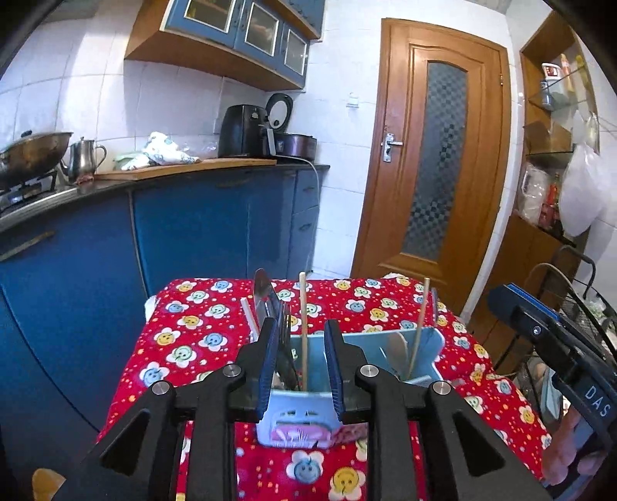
Q: Give me the depth of the point at (317, 119). (Unit: mm) Digits only.
A: 1349
Q: Give me the depth of the light-blue plastic utensil caddy @ (305, 401). (Unit: mm) Digits only.
A: 150
Q: Give me the depth of the steel knife blade @ (263, 297). (Unit: mm) Digits only.
A: 177
Q: Give me the depth of the light wooden spoon @ (399, 351). (Unit: mm) Digits only.
A: 184
Q: Give me the depth of the red flower-print tablecloth @ (201, 347). (Unit: mm) Digits only.
A: 296
Q: Give me the depth of the brown wooden door @ (436, 154). (Unit: mm) Digits only.
A: 1131
